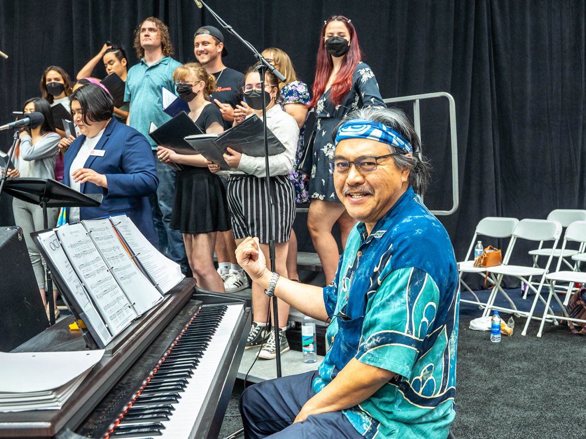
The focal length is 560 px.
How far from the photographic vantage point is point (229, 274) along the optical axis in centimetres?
373

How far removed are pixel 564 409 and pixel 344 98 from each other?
75.6 inches

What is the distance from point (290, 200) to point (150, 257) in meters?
1.28

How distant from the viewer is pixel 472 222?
5805 millimetres

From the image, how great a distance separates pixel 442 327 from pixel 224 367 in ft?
1.78

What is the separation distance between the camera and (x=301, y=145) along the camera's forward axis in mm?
3468

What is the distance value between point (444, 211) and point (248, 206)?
1371 millimetres

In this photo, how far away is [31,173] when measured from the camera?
12.3ft

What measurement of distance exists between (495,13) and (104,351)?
229 inches

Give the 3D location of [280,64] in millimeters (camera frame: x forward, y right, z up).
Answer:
(3470, -78, 952)

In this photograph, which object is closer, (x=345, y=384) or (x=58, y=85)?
(x=345, y=384)

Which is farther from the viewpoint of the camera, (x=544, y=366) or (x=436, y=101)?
(x=436, y=101)

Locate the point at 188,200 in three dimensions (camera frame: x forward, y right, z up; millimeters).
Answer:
(3234, -600, 107)

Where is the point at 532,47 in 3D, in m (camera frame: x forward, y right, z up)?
(6.14, 2.59, 1.86)

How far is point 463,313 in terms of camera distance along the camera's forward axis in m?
4.97

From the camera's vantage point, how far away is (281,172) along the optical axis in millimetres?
2872

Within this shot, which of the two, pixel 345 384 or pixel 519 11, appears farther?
pixel 519 11

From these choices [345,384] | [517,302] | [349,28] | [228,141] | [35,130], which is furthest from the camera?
[517,302]

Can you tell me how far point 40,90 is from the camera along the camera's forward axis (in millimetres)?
5292

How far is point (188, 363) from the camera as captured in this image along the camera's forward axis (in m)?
1.39

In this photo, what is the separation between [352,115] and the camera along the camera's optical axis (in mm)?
1551

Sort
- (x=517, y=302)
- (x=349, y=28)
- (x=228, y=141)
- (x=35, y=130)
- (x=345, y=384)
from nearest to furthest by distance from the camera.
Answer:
(x=345, y=384) < (x=228, y=141) < (x=349, y=28) < (x=35, y=130) < (x=517, y=302)

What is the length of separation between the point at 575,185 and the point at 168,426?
6365 millimetres
